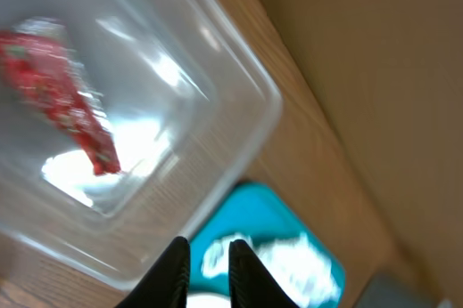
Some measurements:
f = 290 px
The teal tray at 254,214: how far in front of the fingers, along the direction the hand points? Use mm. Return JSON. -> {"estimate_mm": 227}
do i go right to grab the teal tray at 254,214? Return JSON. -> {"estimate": true}
